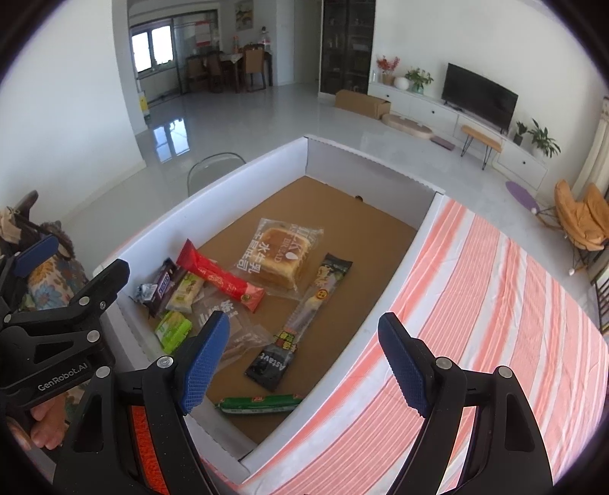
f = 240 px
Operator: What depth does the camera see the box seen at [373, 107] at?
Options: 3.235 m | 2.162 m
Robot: 2.162 m
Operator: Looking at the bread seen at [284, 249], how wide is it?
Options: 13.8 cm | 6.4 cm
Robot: 6.4 cm
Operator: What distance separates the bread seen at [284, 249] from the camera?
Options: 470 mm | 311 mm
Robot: 311 mm
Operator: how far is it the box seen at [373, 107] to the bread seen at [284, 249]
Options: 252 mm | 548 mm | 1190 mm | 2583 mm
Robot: 2583 mm
